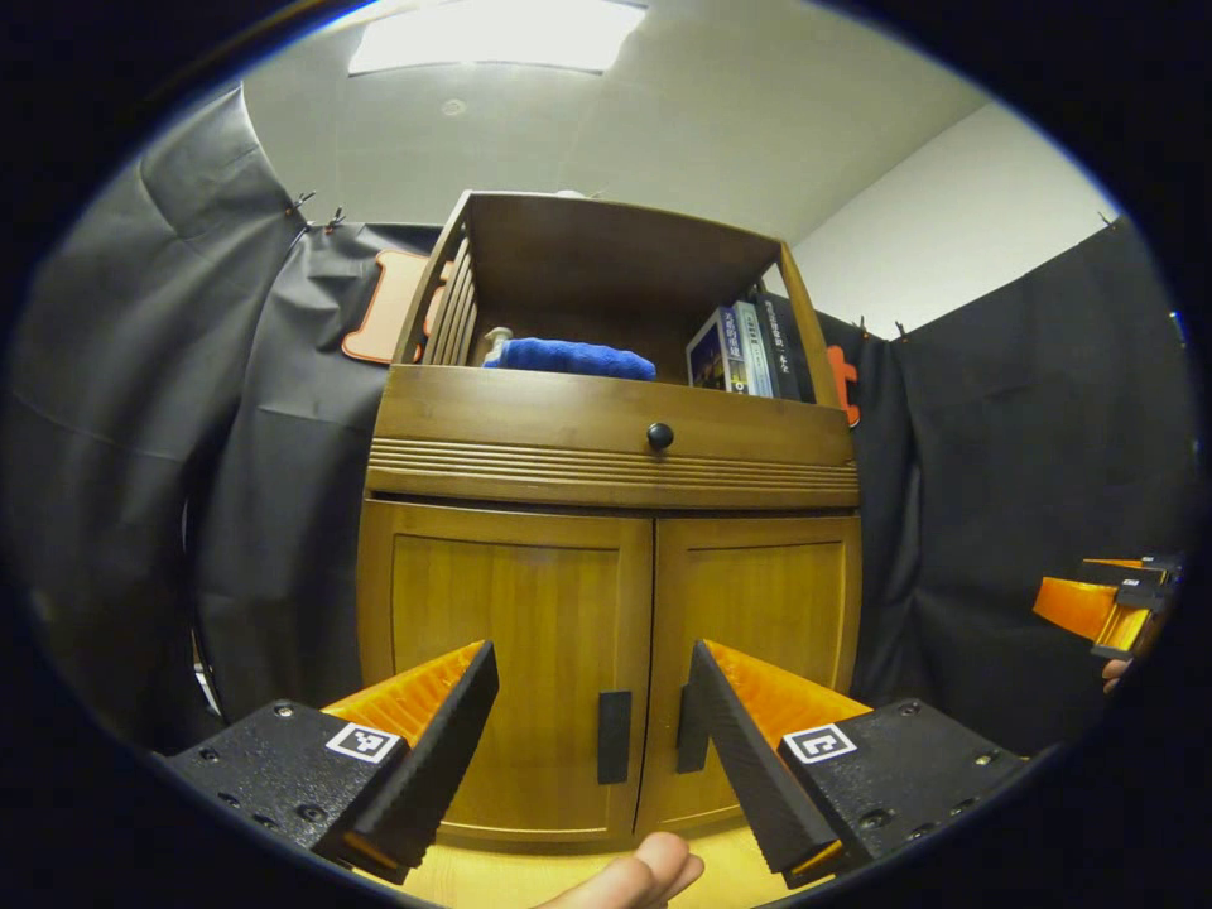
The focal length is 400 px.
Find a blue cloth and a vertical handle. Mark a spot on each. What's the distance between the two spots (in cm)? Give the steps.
Blue cloth: at (539, 355), depth ≈ 40.3 cm
Vertical handle: at (612, 698), depth ≈ 27.8 cm
Gap across the image ≈ 35.4 cm
Depth gap = 40.3 - 27.8 = 12.5 cm
Total distance = √(gap across the image² + depth gap²) = √(35.4² + 12.5²) = 37.5 cm
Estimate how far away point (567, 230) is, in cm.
59.5
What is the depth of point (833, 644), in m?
0.358
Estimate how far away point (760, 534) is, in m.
0.374
